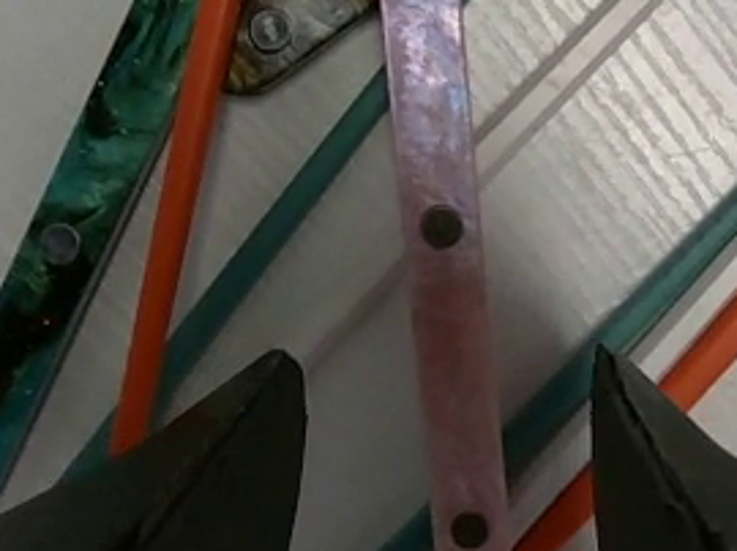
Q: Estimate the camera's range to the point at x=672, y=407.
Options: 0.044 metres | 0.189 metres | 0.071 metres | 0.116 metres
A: 0.116 metres
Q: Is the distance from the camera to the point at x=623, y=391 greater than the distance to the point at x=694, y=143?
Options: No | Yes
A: No
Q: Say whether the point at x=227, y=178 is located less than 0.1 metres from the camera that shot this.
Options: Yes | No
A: No
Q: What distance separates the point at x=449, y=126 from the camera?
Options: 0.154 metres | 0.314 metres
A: 0.154 metres
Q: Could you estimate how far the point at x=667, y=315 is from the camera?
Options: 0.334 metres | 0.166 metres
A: 0.166 metres
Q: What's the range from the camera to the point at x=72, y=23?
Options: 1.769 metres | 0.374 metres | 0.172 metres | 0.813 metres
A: 0.172 metres
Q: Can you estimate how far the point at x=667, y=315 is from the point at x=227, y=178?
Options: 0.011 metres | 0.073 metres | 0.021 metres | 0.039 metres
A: 0.073 metres
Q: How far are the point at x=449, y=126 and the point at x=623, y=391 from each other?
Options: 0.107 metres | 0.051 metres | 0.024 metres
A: 0.051 metres
